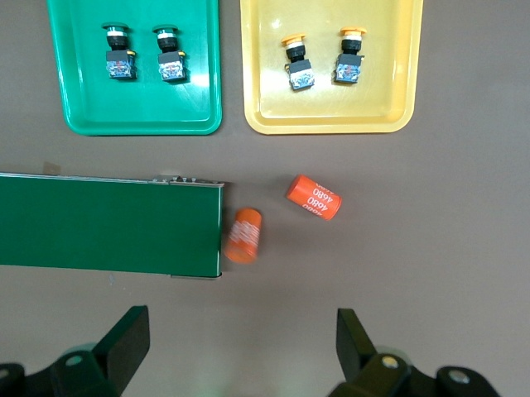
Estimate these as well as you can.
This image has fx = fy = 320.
How far does the hand need to go straight ahead to be even with the yellow tray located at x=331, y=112? Roughly is fine. Spell it out.
three hundred eighty-four millimetres
How far left/right must the TCP travel to sit in line with the yellow tray? Roughly is fine. Spell it out.
right one hundred twenty-one millimetres
Camera frame question: should the TCP go up or down to point at the yellow tray?
up
